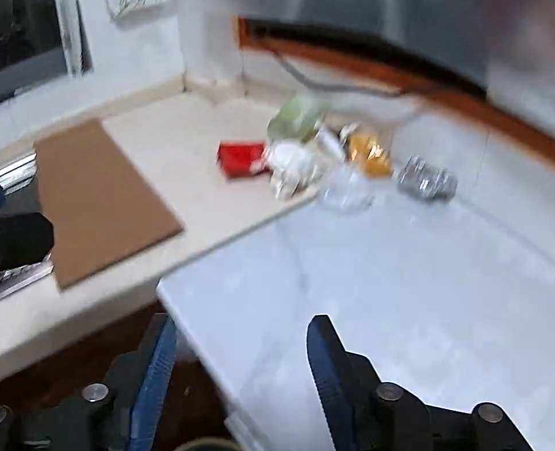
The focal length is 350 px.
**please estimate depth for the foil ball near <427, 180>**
about 53.6 centimetres

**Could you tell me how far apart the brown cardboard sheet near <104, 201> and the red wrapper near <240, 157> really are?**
about 23.6 centimetres

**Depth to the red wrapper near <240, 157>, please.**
about 58.3 centimetres

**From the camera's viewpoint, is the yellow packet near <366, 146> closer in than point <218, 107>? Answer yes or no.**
yes

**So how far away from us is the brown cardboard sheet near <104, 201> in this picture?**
about 52.6 centimetres

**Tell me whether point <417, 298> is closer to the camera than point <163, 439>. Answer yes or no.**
yes

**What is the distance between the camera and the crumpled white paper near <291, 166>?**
about 52.7 centimetres

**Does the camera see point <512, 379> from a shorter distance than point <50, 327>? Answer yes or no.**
yes

